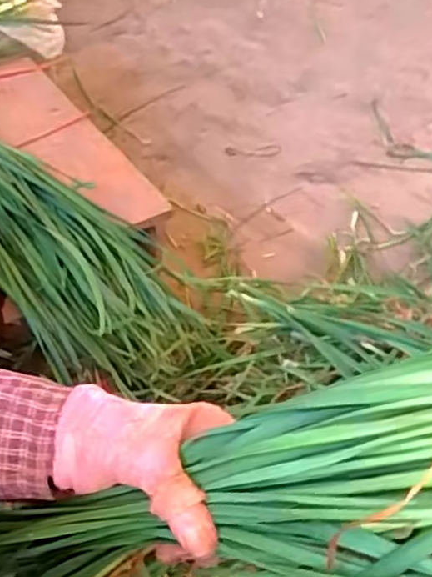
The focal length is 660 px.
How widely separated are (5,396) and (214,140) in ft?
3.60

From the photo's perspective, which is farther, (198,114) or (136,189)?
(198,114)

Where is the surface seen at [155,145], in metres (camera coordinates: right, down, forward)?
(-0.133, -0.287, 1.382)

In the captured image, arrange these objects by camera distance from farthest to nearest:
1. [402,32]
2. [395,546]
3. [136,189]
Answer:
[402,32], [136,189], [395,546]

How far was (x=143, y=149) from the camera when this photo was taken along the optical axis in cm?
137.3

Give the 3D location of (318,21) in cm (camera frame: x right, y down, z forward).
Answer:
(23.3, -63.9, 173.9)

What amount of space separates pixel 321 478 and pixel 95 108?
1.31m

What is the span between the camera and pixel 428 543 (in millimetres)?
273

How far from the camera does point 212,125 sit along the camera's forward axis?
1.43 metres

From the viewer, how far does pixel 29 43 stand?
3.423 ft

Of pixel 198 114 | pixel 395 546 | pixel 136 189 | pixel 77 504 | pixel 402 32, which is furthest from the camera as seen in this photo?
pixel 402 32

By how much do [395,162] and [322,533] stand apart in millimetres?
1182

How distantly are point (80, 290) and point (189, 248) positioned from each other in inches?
18.34

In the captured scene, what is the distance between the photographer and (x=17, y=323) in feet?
2.87

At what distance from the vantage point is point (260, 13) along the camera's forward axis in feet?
5.66

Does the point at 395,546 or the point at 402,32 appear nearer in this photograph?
the point at 395,546

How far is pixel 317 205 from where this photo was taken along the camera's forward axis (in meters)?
1.28

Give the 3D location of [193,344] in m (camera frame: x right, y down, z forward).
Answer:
(-0.029, 0.067, 0.755)

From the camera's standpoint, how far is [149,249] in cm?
81.6

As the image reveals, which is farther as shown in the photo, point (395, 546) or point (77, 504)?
point (77, 504)

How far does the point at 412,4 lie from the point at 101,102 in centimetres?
85.5

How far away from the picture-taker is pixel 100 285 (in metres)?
0.72

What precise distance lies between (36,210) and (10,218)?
0.109 ft
